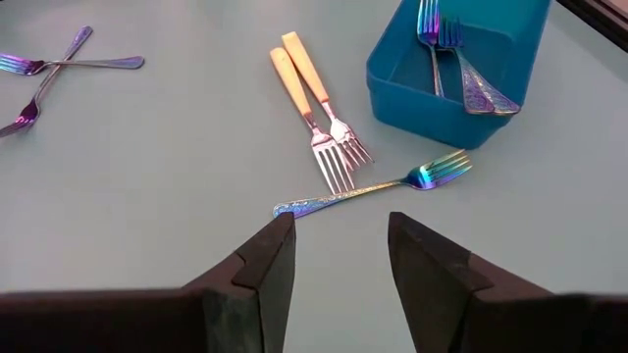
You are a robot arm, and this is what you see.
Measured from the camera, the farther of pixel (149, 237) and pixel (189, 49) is pixel (189, 49).
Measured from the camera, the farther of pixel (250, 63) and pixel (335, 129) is pixel (250, 63).
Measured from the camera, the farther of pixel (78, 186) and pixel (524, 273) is pixel (78, 186).
